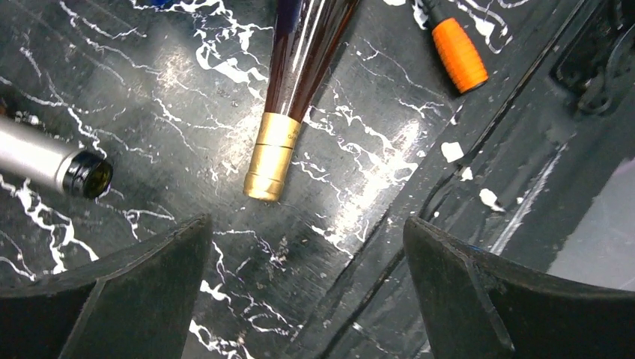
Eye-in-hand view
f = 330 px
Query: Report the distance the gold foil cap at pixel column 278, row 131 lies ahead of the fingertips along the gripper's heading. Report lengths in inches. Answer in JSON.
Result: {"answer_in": 3.9}
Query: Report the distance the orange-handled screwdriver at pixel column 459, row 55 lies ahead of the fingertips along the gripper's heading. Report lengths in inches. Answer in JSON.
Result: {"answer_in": 6.9}
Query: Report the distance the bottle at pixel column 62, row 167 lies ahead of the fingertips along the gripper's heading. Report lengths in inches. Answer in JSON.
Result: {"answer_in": 1.5}
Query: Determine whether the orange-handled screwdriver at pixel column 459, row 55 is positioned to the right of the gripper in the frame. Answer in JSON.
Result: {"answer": true}
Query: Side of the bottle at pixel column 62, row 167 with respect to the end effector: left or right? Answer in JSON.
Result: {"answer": "left"}
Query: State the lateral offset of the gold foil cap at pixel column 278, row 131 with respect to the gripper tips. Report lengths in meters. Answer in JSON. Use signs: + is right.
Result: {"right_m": -0.022}
